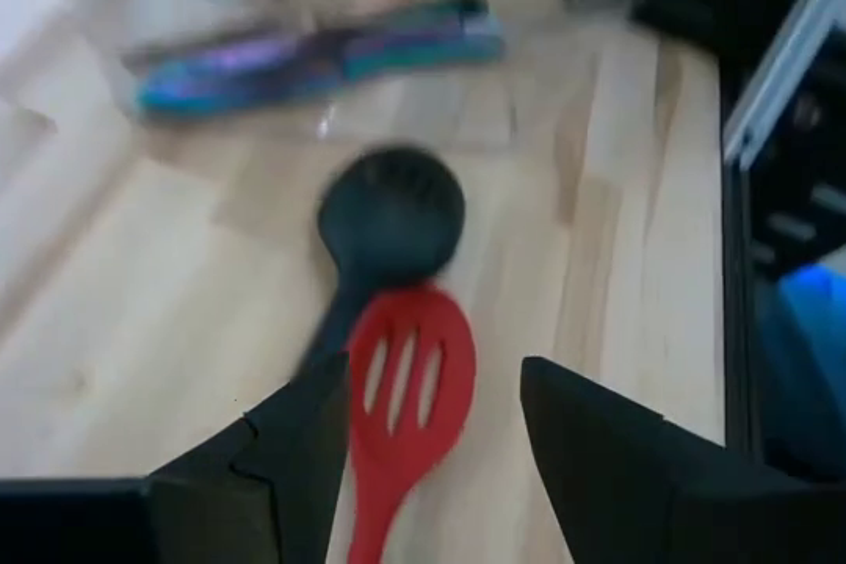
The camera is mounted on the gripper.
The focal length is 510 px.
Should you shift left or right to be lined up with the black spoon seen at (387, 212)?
left

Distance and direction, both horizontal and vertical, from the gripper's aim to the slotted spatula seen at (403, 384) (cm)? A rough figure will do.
1 centimetre left / 6 centimetres down

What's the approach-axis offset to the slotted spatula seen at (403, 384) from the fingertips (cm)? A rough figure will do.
10 centimetres

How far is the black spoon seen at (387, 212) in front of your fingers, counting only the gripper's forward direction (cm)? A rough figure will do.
15 centimetres

